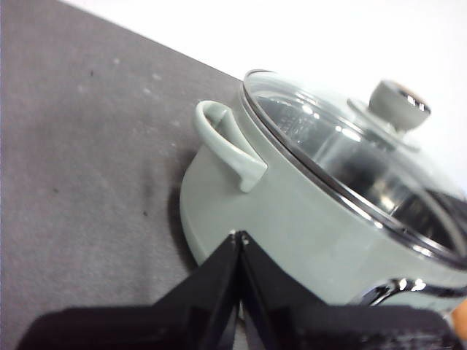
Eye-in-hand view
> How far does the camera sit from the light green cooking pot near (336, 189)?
18.4 cm
